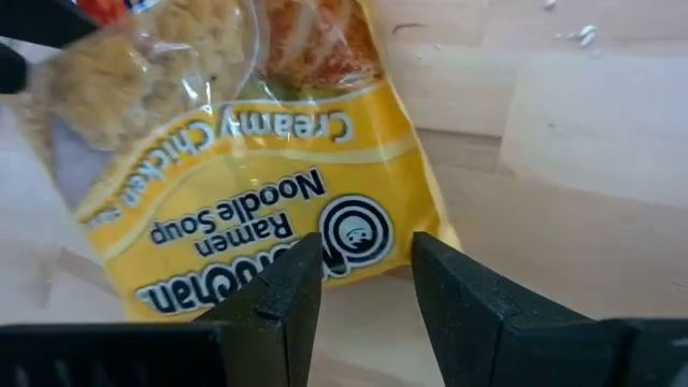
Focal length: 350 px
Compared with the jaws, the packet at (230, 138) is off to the left.
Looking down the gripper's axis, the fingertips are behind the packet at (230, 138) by 1.7 cm.
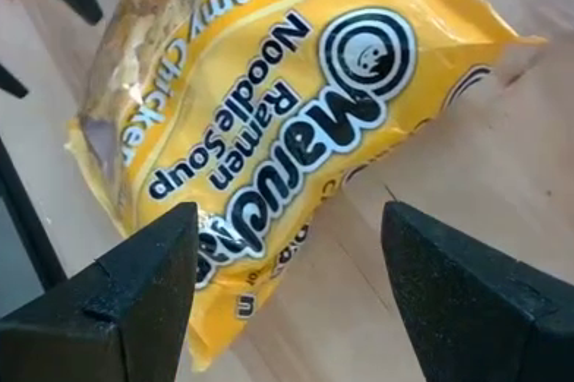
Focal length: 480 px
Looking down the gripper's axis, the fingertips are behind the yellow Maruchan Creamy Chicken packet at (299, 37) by 2.6 cm.
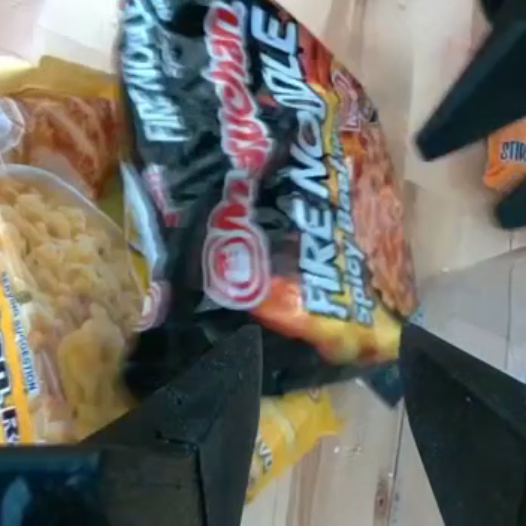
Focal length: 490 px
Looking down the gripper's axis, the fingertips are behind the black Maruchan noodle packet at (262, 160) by 4.1 cm.
